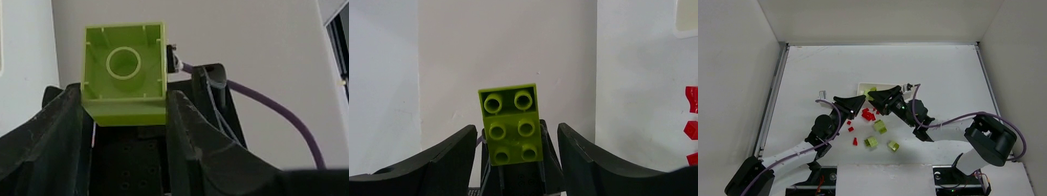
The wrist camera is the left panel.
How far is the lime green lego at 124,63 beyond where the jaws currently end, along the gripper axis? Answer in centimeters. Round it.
around 2 cm

